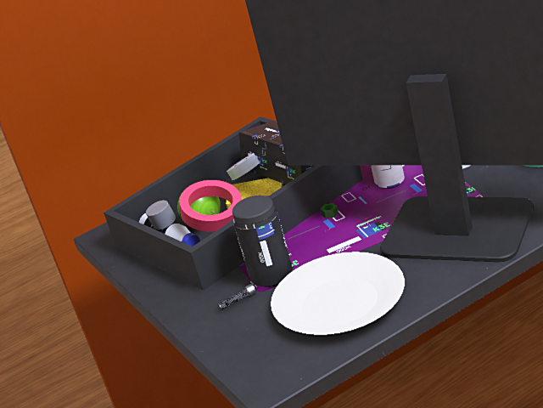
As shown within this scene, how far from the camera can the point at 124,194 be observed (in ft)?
7.398

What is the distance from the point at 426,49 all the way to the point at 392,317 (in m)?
0.393

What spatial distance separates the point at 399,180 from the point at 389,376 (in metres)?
1.015

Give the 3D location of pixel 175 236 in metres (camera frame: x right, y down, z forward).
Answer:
(-0.165, 0.056, 1.859)

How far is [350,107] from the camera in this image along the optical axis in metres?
1.684

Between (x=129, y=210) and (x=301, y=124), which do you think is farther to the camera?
(x=129, y=210)

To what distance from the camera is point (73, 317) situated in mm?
3371

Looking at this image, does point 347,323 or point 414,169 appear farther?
point 414,169

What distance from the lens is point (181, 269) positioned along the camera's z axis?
178.2cm

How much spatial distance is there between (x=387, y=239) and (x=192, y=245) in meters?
0.339

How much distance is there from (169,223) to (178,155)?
0.446 m

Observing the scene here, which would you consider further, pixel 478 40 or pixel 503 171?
pixel 503 171

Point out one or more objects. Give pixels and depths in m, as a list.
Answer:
- monitor [413, 105]: 1.607 m
- cylinder [160, 215]: 1.856 m

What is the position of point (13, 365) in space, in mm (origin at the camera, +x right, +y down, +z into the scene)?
(-769, 481, 3222)

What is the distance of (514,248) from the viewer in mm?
1640

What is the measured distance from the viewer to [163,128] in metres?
2.251

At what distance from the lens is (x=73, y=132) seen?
215.0 cm

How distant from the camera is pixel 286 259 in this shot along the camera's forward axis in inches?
67.57
